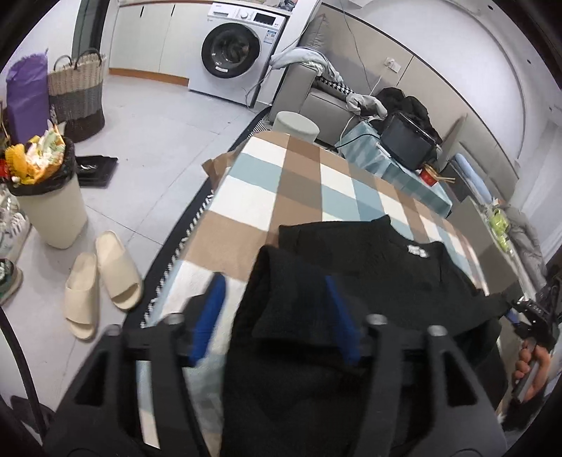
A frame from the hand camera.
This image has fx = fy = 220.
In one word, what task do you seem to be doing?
Folding
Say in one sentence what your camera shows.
A black garment lies partly folded on a checked cloth in front of your blurred black and blue gripper, with a tiled floor and a washing machine beyond.
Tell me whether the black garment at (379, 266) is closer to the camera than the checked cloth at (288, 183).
yes
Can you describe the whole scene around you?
Your gripper is over a dark garment spread on a brown, white and pale blue checked cloth, and a hand is visible at the right edge. To the left, a pair of cream slippers sits on a tiled floor near a full waste bin and a woven basket. A white front-loading washing machine stands at the back, with grey seating and assorted household items to its right.
